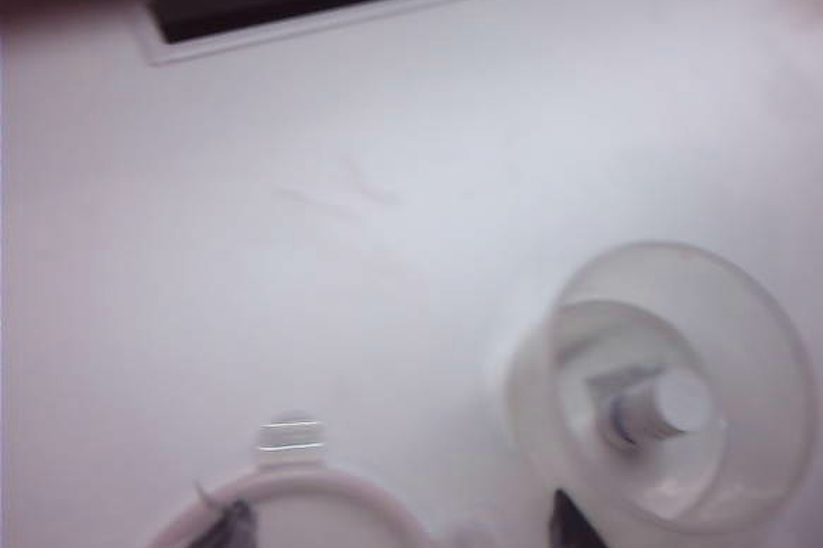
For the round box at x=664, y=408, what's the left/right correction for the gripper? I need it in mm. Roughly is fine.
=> 108 millimetres to the right
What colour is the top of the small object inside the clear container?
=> It's white.
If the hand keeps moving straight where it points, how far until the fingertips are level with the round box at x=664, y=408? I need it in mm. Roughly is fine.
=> 182 millimetres
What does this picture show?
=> It shows a blurry view of a white surface with a clear round container holding a small object, part of a round pinkish-rimmed item, and my dark gripper tips at the bottom edge.
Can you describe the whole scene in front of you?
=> I'm looking down at a white surface, and the view is a bit blurry. On the right is a clear round container with a small white-topped object inside, and at the bottom is part of a round, pinkish-rimmed item with a clear tab. The dark tips of my gripper show at the bottom edge, and there is a dark area with a pale border at the top.
